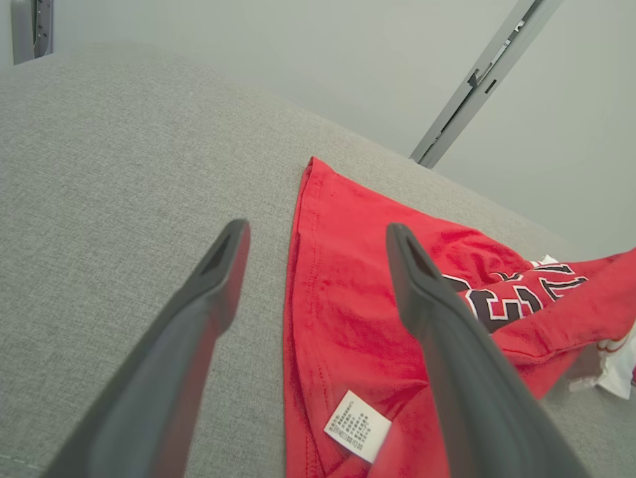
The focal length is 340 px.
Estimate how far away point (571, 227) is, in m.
0.987
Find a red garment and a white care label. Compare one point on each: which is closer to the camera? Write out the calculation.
Red garment: at (351, 350), depth ≈ 22.4 cm
White care label: at (358, 426), depth ≈ 19.7 cm
Comparison: 19.7 < 22.4
Closer: white care label
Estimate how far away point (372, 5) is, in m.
0.736
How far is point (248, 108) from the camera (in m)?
0.418
